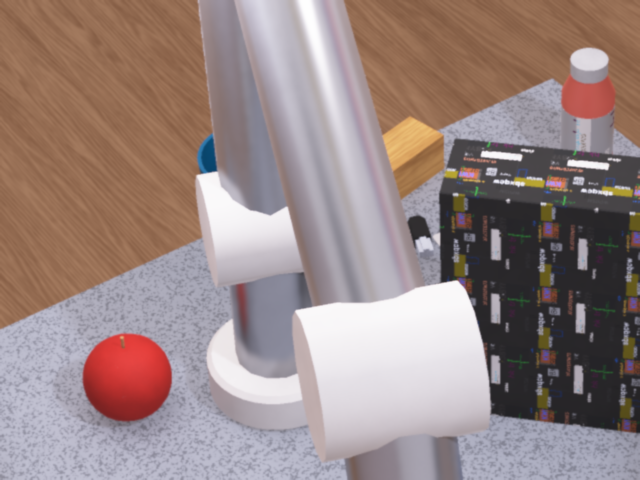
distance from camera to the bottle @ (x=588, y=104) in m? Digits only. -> 1.93
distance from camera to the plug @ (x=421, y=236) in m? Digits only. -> 1.92
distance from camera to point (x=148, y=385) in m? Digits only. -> 1.76
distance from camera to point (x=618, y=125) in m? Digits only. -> 3.49
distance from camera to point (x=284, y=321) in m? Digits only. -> 1.74
